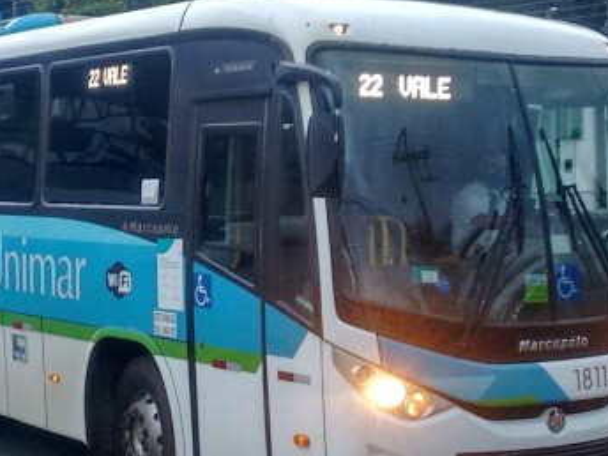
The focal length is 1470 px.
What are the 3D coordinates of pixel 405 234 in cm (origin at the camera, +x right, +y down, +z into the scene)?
(57, 4, 834)

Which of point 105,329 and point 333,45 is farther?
point 105,329

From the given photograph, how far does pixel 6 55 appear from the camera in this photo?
11.9 m

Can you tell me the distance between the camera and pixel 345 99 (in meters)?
8.47

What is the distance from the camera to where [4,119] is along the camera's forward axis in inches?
469

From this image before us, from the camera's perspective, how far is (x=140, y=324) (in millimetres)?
9907

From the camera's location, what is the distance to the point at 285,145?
8.65 metres

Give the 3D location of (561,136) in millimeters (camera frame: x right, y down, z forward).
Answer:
(1564, -553, 9075)

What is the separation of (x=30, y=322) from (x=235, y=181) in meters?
2.93

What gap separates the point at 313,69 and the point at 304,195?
28.4 inches

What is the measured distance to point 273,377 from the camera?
340 inches

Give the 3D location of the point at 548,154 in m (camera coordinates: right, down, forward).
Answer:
(1.46, -0.44, 8.88)

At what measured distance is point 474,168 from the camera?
861cm

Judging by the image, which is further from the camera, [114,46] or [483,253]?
[114,46]

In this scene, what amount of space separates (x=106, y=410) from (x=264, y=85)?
9.81 ft

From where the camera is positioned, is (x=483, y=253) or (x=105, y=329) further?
(x=105, y=329)

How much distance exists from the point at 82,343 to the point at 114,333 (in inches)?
20.2

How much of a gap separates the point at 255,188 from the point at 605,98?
2.37 m

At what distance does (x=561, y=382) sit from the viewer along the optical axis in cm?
859

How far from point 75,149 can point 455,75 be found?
10.9 feet

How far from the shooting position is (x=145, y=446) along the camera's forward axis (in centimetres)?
1007
